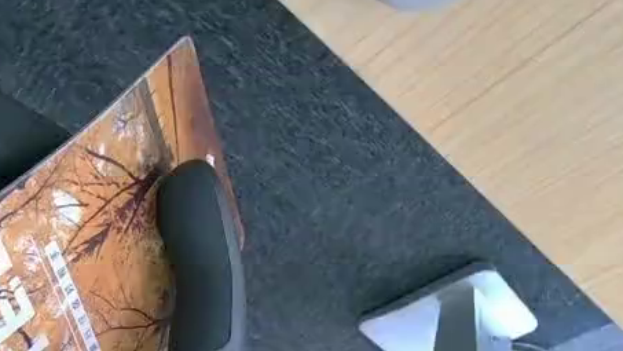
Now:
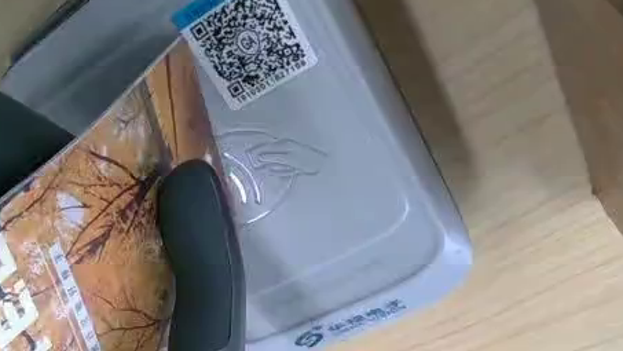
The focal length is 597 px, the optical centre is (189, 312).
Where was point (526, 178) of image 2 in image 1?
out of view
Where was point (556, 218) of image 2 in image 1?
out of view
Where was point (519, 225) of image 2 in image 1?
out of view
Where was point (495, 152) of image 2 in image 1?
out of view
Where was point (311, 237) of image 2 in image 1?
out of view
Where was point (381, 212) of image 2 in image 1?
out of view
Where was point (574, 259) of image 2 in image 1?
out of view
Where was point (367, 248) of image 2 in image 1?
out of view
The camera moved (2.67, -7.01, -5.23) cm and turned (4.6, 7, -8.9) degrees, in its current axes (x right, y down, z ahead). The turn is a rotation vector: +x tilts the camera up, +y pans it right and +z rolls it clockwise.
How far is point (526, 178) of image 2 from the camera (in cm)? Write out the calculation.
Same point in image 1: out of view, so can't triangulate
Estimated depth ≈ 17.5 cm
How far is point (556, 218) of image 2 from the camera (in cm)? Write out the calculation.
Same point in image 1: out of view, so can't triangulate
Estimated depth ≈ 18.5 cm
